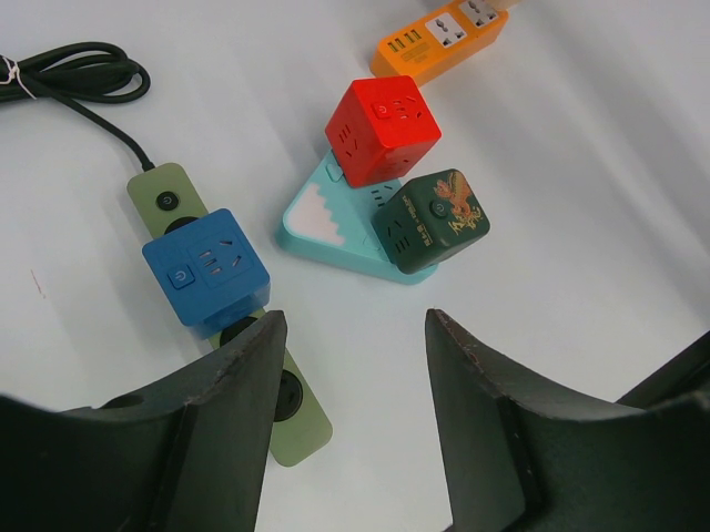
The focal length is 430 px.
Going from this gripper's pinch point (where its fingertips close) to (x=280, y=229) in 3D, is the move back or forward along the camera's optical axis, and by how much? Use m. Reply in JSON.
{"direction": "forward", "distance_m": 0.192}

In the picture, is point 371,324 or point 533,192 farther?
point 533,192

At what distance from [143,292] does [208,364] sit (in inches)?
10.93

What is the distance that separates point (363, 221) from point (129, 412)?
0.970 ft

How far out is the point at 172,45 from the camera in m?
0.403

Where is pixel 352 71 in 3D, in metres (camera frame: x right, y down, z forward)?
(-0.007, -0.199, 0.435)

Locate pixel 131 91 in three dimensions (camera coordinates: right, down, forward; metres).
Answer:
(-0.202, -0.158, 0.381)

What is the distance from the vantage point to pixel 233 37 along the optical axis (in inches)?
16.49

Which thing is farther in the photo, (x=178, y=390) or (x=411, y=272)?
(x=411, y=272)

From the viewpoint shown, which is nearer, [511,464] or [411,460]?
[511,464]

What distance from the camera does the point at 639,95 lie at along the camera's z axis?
50.6 cm

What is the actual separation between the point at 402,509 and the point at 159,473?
0.326 m

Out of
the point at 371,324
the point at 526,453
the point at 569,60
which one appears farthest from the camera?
the point at 569,60

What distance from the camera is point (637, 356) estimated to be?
0.413 m

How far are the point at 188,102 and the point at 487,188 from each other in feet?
0.964

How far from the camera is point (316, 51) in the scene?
0.433 meters

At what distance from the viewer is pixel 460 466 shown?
0.335 feet

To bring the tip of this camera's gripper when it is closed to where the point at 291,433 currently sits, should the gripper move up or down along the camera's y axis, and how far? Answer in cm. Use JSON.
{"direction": "down", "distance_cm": 10.0}

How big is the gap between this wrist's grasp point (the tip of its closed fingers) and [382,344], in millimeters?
223

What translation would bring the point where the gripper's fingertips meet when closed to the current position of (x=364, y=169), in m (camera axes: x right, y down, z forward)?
(0.006, -0.095, 0.185)

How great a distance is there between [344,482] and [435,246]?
0.635 feet

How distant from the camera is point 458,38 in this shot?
44.1 cm

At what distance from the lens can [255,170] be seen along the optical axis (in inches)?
15.17

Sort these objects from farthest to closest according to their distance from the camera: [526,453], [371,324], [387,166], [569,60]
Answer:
[569,60] > [371,324] > [387,166] > [526,453]

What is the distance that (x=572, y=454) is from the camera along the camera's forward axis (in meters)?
0.050

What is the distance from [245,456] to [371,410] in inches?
10.39

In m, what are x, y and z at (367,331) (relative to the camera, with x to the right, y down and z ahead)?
(0.008, 0.053, 0.367)
